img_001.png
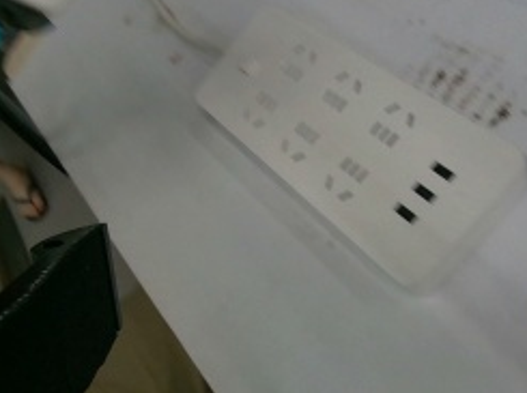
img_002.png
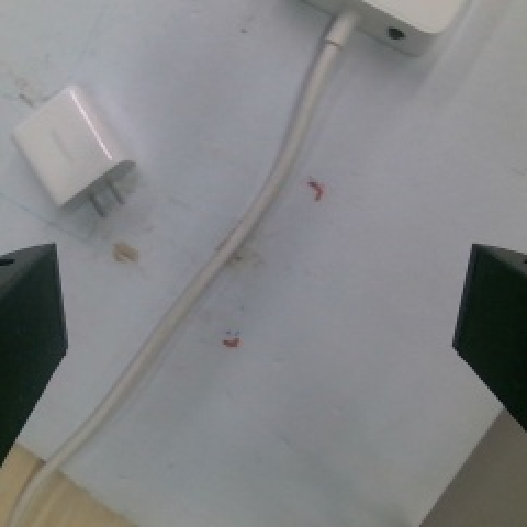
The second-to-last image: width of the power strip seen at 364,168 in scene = 8.6 centimetres.
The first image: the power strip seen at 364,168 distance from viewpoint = 25.8 centimetres.
